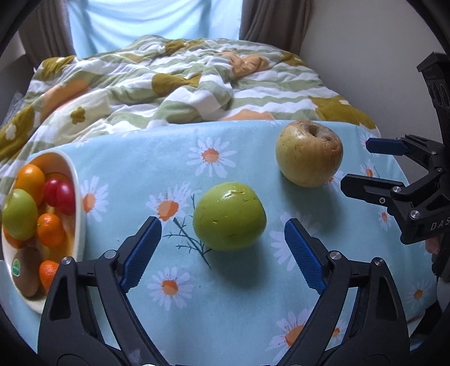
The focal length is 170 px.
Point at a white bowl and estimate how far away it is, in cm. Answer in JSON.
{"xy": [77, 203], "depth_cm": 11.1}
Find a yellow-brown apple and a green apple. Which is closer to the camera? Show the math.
Yellow-brown apple: pixel (309, 153), depth ≈ 13.5 cm
Green apple: pixel (229, 215), depth ≈ 11.0 cm
Comparison: 11.0 < 13.5
Answer: green apple
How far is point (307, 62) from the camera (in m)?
0.913
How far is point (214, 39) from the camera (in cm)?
83.0
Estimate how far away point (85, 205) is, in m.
0.146
